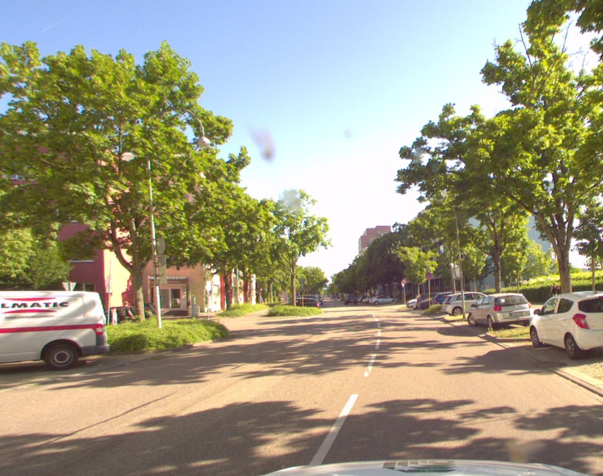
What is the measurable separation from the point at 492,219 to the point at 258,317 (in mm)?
20882

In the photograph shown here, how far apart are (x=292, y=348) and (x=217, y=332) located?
594cm

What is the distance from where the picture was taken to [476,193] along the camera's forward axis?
13.4 meters

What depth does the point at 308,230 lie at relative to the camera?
38.5 metres

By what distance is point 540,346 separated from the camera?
10.7 m

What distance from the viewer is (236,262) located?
137 ft

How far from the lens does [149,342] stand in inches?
613

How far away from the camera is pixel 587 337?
26.6 feet

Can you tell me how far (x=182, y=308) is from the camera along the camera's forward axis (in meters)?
49.1

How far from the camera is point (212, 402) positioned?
23.2 feet

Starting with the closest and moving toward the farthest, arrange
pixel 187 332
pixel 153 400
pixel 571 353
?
pixel 153 400 → pixel 571 353 → pixel 187 332

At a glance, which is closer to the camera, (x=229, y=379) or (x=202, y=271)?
(x=229, y=379)

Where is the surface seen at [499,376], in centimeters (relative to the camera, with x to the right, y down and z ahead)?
(359, 248, 721)

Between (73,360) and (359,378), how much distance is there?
807 cm

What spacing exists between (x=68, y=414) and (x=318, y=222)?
111 feet

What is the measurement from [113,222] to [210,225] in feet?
18.0

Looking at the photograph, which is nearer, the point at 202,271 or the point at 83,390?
the point at 83,390

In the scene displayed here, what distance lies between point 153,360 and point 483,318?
12.3 metres

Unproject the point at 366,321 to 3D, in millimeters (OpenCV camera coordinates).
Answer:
(3775, 4672, 24567)

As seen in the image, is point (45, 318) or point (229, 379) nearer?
point (229, 379)

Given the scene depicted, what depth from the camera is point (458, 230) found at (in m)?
24.1

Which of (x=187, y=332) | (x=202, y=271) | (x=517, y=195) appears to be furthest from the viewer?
(x=202, y=271)

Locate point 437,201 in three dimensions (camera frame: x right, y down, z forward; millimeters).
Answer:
(8000, -2178, 24935)
